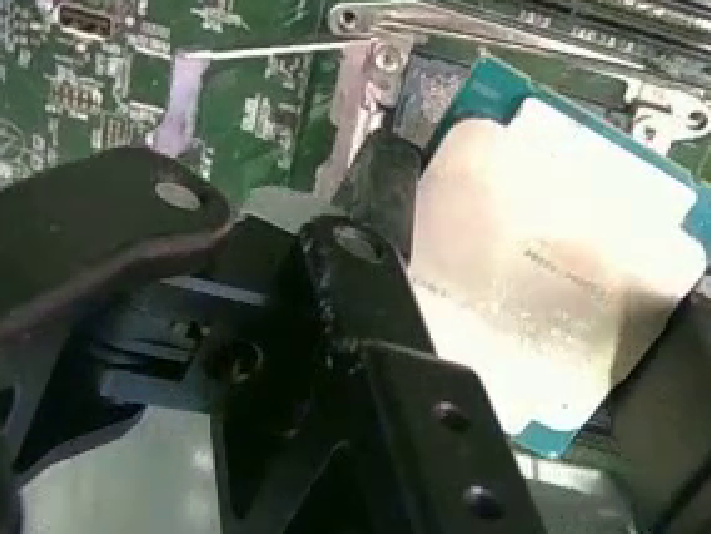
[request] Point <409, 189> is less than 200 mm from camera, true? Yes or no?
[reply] yes
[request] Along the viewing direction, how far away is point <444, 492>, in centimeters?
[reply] approx. 8 cm
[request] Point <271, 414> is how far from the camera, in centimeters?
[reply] approx. 11 cm
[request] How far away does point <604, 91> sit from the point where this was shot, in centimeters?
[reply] approx. 26 cm
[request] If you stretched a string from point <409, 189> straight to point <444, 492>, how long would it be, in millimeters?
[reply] approx. 64 mm
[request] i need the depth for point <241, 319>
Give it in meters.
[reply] approx. 0.11 m
